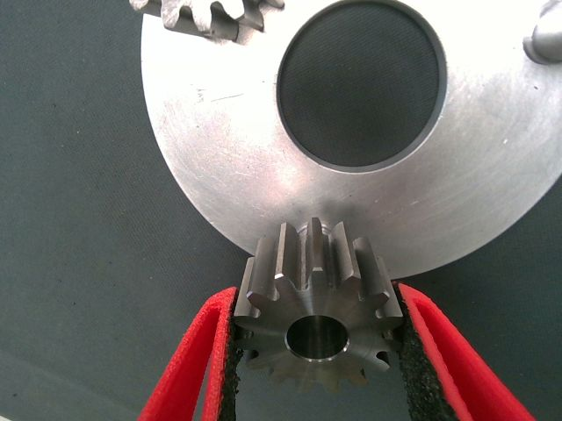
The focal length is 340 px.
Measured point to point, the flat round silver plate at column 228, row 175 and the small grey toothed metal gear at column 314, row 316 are 5.5 centimetres apart.
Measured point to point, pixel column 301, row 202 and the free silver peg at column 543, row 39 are 7.9 centimetres apart.
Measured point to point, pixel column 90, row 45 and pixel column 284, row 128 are 7.0 centimetres apart.
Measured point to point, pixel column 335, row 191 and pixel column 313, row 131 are 2.1 centimetres apart.
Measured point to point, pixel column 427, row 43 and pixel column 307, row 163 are 4.9 centimetres apart.
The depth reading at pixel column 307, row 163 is 11.1 centimetres.
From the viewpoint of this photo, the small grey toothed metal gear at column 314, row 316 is 8.7 centimetres away.
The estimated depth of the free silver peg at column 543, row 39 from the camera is 8.5 centimetres.
